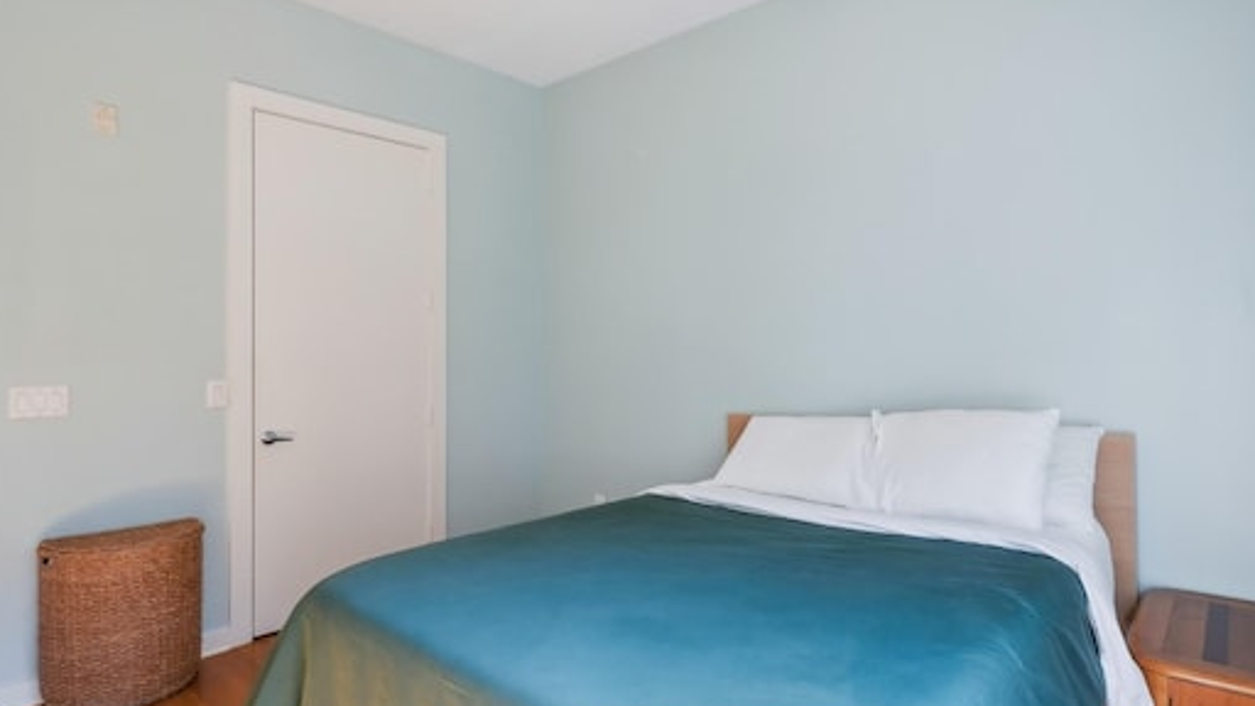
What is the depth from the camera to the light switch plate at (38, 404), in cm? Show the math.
Edges: (7, 403), (70, 402)
Physical size parallel to the image plane ≈ 21.1 cm
Size in the image = √((70 - 7)² + (403 - 402)²) = 63 px
Focal length ≈ 690 px
Distance from the camera = focal length × physical size / size in the image = 690 × 21.1 / 63 = 231.1 cm
